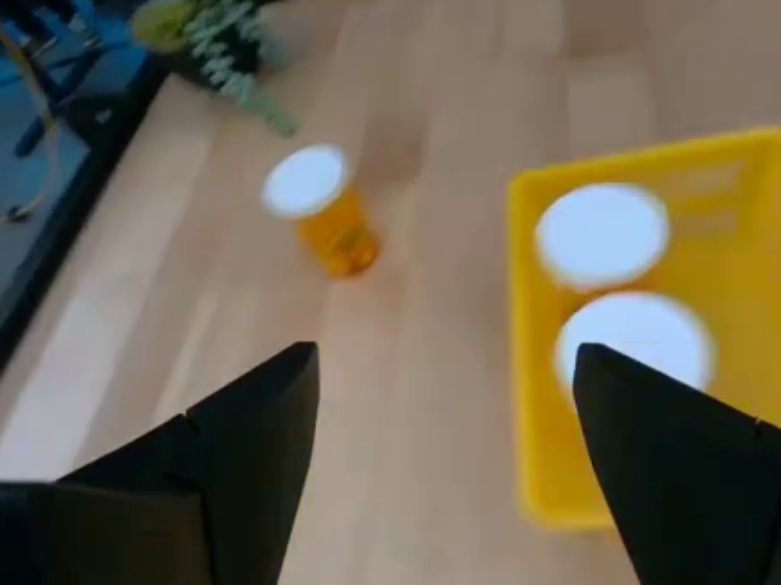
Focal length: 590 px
the shallow square yellow plastic basket z distance from camera (centimeters):
25.7
the white cap at pixel (603, 226) width estimate (centimeters):
4.7
distance from the shallow square yellow plastic basket at pixel (763, 268) to the white cap at pixel (603, 226) (centimeters):
9.0
